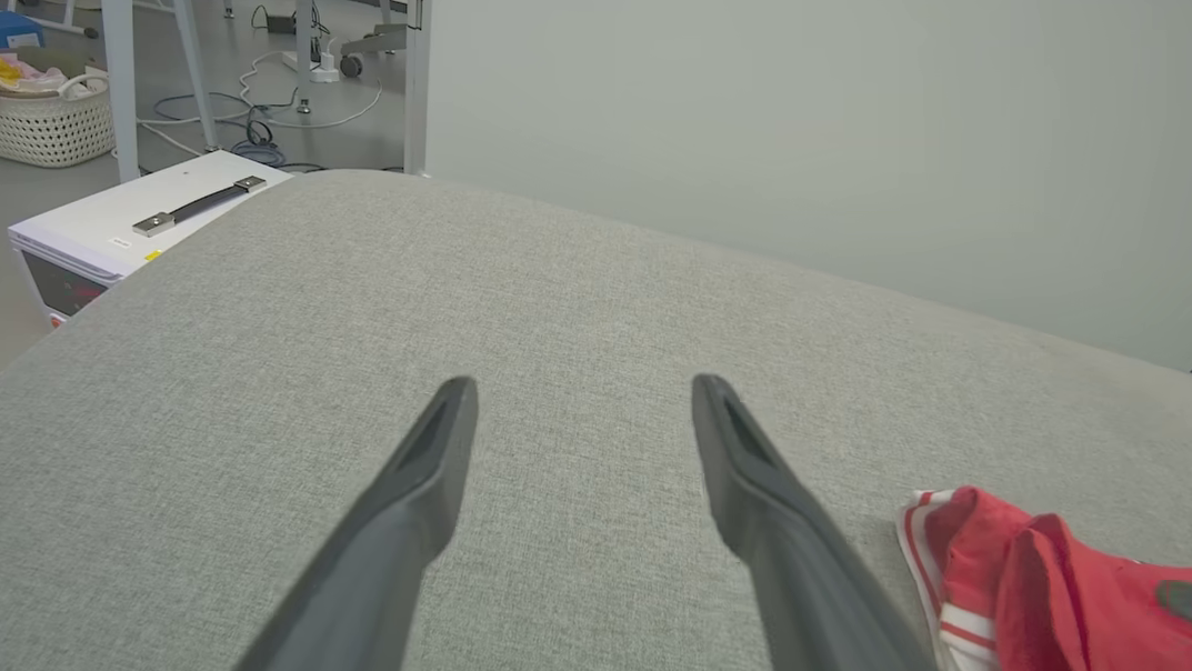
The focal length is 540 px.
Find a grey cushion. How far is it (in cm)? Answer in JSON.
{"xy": [90, 529], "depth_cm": 20.5}
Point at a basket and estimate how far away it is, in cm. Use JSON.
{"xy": [46, 129], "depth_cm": 98.7}
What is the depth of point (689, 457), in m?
0.28
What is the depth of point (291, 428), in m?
0.25
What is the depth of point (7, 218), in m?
0.92
